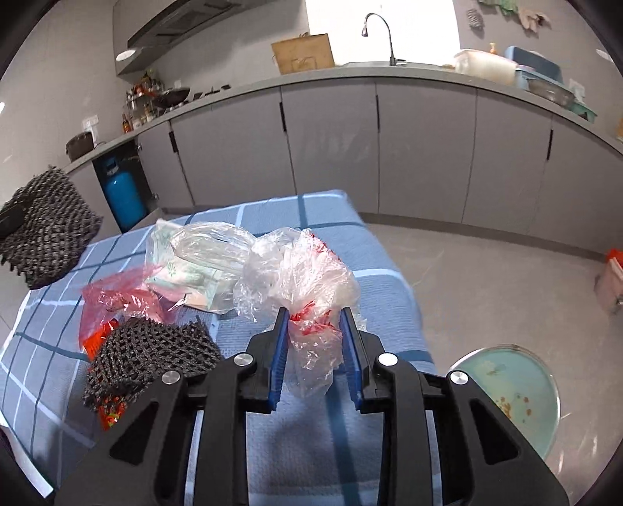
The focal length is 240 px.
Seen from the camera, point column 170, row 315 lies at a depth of 22 cm.
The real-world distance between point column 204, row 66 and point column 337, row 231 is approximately 201 cm.
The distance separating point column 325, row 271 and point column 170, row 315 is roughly 19 cm.
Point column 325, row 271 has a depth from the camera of 12 cm.
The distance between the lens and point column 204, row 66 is 133 cm.
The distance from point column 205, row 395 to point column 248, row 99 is 122 cm.
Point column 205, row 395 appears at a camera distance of 6 cm.
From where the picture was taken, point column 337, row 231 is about 32 cm away.
